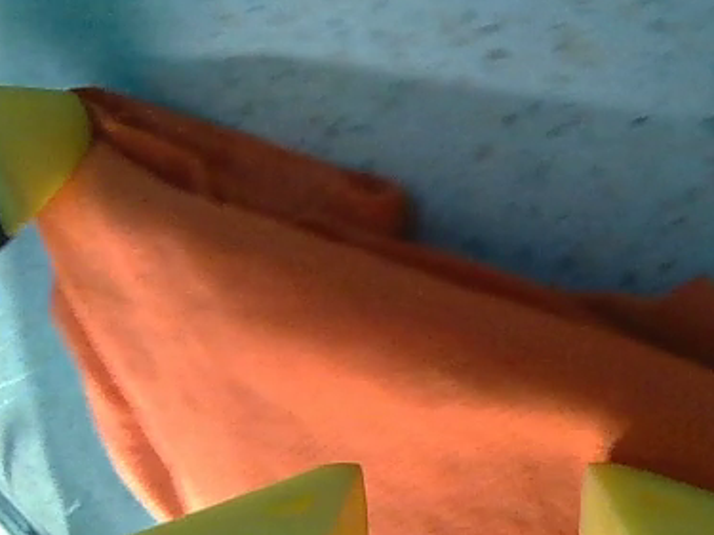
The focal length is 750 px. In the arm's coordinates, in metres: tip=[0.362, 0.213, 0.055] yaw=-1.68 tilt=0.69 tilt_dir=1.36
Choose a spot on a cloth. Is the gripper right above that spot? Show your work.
Cloth: pixel (421, 370)
Spot straight below the gripper: (549, 433)
Error right in the image ~ -0.023 m
Error up in the image ~ 0.001 m
Image right, in the arm's axes = (cos(yaw), sin(yaw)) = (cos(-1.68), sin(-1.68)) = (-0.109, -0.994)
Image up, in the arm's axes = (-sin(yaw), cos(yaw)) = (0.994, -0.109)
Move = error right * image right + error up * image up = -0.023 * (-0.109, -0.994) + 0.001 * (0.994, -0.109) = (0.004, 0.023) m
Goal = tip + move = (0.362, 0.213) + (0.004, 0.023) = (0.366, 0.236) m
Distance to move = sqrt(0.004**2 + 0.023**2) = 0.023 m
Lined up (within 0.02 m)? 0.023 >= 0.02, so no
